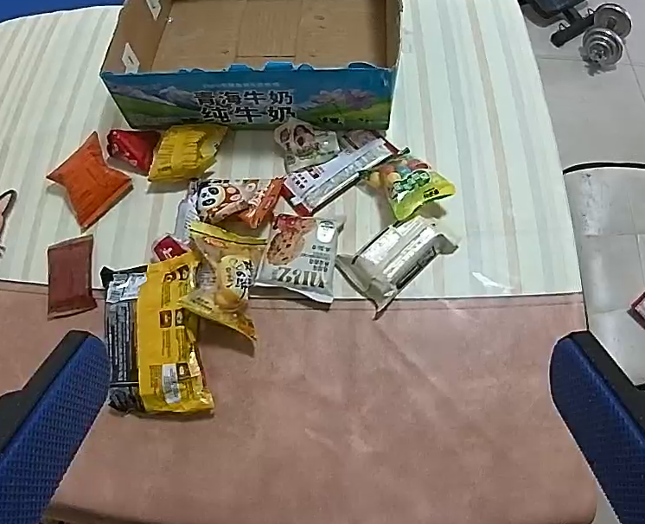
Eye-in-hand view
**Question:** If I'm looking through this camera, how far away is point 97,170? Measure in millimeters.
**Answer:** about 644 millimeters

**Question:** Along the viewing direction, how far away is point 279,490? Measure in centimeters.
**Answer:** about 52.4 centimeters

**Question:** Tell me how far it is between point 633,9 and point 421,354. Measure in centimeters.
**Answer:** about 182.7 centimeters

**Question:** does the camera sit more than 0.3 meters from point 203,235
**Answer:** yes

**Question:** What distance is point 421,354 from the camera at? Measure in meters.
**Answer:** about 0.566 meters

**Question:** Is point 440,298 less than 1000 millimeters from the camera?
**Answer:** yes

